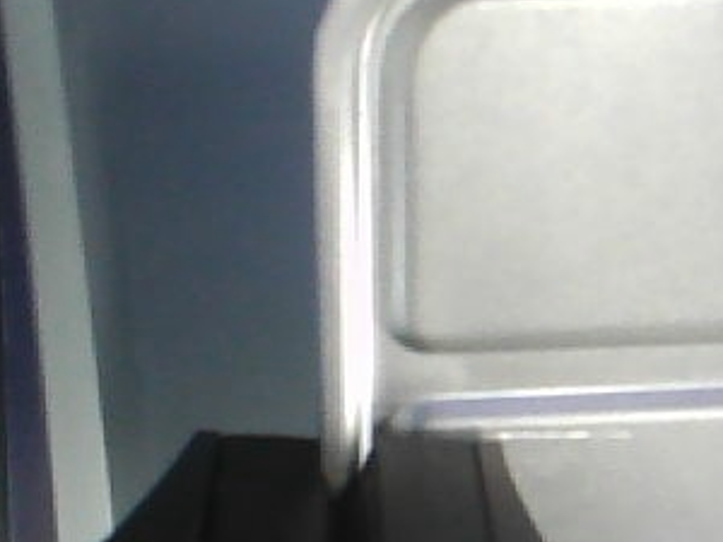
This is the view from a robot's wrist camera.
the point at (463, 531) depth value = 9.8 centimeters.
the point at (642, 174) depth estimate = 14.0 centimeters.
the point at (632, 401) depth estimate = 14.6 centimeters.
range offset the point at (49, 87) behind the point at (651, 10) = 10.4 centimeters.
depth at the point at (613, 475) = 14.7 centimeters.
the point at (671, 307) z distance from camera = 14.8 centimeters.
